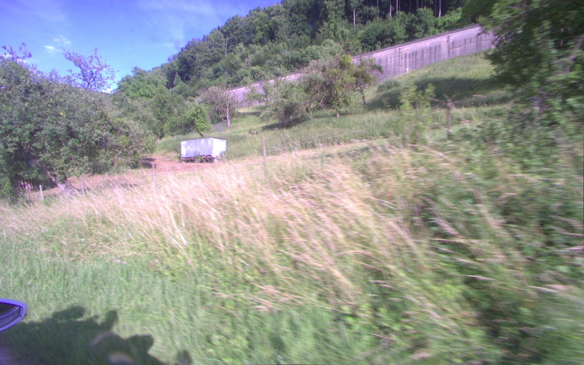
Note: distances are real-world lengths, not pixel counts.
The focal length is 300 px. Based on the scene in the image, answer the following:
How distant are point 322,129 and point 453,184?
27.1m

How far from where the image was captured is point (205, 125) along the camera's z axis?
44126 mm

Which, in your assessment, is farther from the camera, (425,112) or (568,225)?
(425,112)

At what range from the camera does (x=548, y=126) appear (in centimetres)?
465

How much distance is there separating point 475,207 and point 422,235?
0.65 m

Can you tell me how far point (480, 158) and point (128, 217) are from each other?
677 cm

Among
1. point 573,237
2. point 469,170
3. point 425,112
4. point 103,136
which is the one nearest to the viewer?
point 573,237

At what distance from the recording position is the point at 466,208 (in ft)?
10.4

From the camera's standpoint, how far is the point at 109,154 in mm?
14526

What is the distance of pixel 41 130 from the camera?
12.2 m

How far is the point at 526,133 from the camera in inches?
184

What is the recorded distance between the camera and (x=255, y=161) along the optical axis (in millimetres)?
26301

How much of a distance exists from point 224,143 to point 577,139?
1220 inches

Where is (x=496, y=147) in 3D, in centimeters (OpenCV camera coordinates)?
(337, -64, 492)

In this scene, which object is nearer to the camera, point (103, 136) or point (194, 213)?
point (194, 213)

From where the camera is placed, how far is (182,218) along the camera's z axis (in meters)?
5.77

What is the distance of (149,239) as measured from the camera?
195 inches

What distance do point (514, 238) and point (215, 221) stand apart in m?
3.90

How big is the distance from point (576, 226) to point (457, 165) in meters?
1.85

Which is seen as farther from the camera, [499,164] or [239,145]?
[239,145]

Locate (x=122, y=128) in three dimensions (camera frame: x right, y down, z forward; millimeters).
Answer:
(-9431, -3190, 16538)

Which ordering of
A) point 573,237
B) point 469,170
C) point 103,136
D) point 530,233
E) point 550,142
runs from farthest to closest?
point 103,136, point 550,142, point 469,170, point 573,237, point 530,233

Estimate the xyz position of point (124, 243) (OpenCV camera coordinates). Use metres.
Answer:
(-3.18, 1.00, 5.64)
